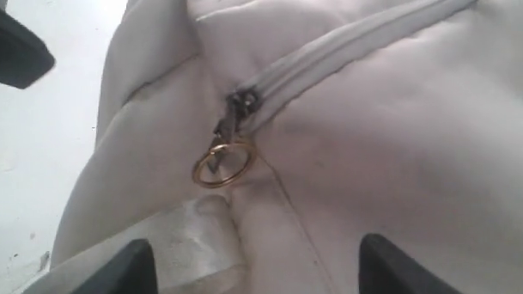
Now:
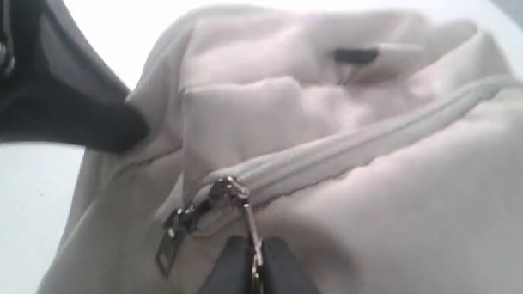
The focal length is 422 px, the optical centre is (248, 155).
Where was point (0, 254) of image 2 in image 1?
[58, 174]
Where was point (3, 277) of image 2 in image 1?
[59, 193]
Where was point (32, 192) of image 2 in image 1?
[86, 121]
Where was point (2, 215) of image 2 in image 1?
[60, 141]
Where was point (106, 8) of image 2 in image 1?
out of view
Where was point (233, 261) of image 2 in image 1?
on the gripper
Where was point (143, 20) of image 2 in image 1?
out of view
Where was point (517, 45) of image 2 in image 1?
out of view
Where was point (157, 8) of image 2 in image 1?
out of view
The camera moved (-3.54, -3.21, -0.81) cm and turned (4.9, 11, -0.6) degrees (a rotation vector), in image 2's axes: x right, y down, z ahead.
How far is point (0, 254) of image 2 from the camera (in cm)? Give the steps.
Match in image 1: (58, 174)
Lens distortion: small
Without the rotation = (58, 174) rotated by (-4.9, -11, 0.6) degrees = (-53, 212)
Shift in x = -53 - 0 = -53 px
Pixels from centre = -53 - 248 = -301 px
Depth = (focal length · move right - pixels from centre · move ahead) / shift = (422 · (-3.54) - (-301) · (-0.81)) / (-53) = (-1493.88 - 243.81) / (-53) = -1737.69 / (-53) = 32.8 cm
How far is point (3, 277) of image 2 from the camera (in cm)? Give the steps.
Match in image 1: (59, 193)
Lens distortion: small
Without the rotation = (59, 193) rotated by (-4.9, -11, 0.6) degrees = (-53, 234)
Shift in x = -53 - 3 = -56 px
Pixels from centre = -53 - 248 = -301 px
Depth = (focal length · move right - pixels from centre · move ahead) / shift = (422 · (-3.54) - (-301) · (-0.81)) / (-56) = (-1493.88 - 243.81) / (-56) = -1737.69 / (-56) = 31.0 cm
